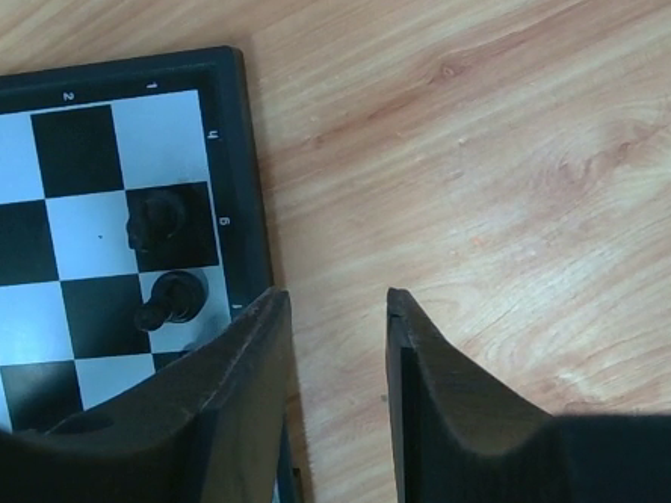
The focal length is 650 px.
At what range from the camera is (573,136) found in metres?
0.235

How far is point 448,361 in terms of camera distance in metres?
0.099

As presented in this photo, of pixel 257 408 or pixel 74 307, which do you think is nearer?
pixel 257 408

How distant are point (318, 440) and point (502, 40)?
173 mm

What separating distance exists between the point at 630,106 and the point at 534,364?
0.343 ft

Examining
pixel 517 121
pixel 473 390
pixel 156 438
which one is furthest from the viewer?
pixel 517 121

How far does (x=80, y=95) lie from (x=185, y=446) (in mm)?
203

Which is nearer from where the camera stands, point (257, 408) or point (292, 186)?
point (257, 408)

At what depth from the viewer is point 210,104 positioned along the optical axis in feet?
0.762

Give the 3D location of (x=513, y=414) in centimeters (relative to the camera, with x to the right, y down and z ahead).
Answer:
(2.1, 1.9, 7.7)

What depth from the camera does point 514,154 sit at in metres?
0.239

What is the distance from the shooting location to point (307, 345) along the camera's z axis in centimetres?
26.3

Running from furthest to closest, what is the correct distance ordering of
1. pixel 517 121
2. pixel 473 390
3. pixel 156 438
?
pixel 517 121
pixel 473 390
pixel 156 438

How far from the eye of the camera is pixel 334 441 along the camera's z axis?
0.271 m

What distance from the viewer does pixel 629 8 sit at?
224 millimetres

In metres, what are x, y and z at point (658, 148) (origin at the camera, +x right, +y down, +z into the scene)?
(0.119, -0.038, 0.232)

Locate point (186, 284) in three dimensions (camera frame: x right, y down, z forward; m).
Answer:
(-0.054, 0.012, 0.239)

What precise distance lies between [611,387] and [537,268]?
0.056m

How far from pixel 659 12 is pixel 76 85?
212 mm

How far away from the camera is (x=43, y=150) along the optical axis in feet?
0.797

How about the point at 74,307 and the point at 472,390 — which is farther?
the point at 74,307

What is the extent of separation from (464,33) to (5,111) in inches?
6.76

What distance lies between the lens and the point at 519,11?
0.228 meters
